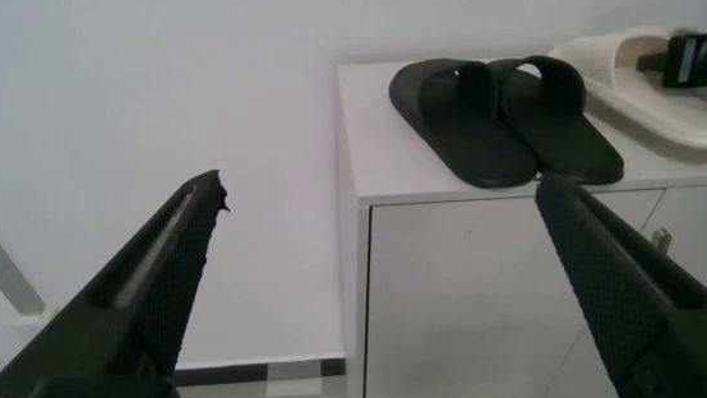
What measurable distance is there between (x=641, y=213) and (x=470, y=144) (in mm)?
181

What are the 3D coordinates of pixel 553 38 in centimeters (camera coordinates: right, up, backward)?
(29.2, 23.5, -60.5)

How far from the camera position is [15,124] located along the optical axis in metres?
0.577

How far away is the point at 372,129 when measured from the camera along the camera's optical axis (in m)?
0.414

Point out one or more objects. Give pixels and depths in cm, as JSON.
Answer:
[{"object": "black slippers", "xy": [502, 111], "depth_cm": 41.7}]

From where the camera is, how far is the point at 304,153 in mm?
658

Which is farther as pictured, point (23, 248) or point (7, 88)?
point (23, 248)

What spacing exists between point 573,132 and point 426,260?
0.609ft

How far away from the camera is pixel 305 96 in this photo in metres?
0.605

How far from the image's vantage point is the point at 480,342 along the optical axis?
19.41 inches

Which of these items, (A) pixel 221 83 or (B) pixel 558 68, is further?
(A) pixel 221 83

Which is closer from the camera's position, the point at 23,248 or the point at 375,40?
the point at 375,40

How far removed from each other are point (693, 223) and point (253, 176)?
57.1 cm

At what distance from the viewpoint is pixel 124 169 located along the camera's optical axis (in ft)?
2.093

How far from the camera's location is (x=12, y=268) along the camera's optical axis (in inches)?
28.46

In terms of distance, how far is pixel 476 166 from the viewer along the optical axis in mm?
345

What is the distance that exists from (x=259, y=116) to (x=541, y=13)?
430mm

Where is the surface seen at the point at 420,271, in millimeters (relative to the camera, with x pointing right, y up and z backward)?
(63, -68, -391)
